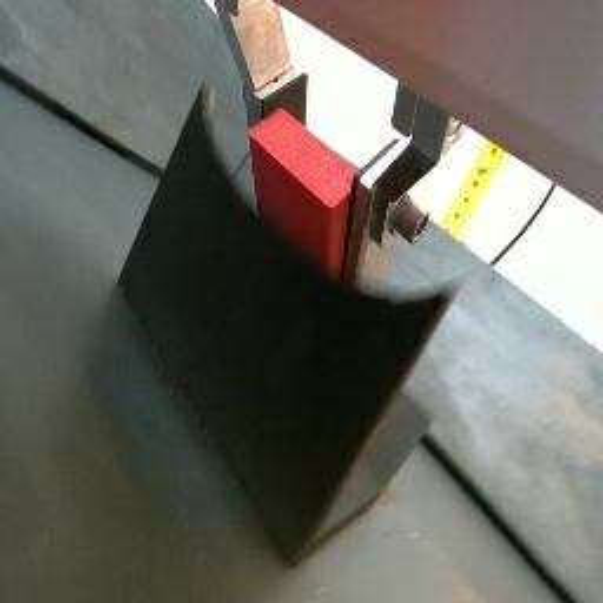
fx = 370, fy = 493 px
- the depth at the spot at pixel x=345, y=366 in millimeters? No need to be exact. Don't use digits.
- One hundred eight millimetres
- the depth at the spot at pixel x=168, y=267 in millimeters? No need to be exact. Don't use digits.
- One hundred fifty-one millimetres
- the depth at the spot at pixel x=62, y=519 in millimeters? No need to be exact. Don't use digits.
- Seventy-five millimetres
- the depth at the spot at pixel x=488, y=130 in millimeters? No need to be exact. Don't use digits.
- Sixty-six millimetres
- the depth at the spot at pixel x=60, y=373 in millimeters? No need to be exact. Don't use digits.
- One hundred three millimetres
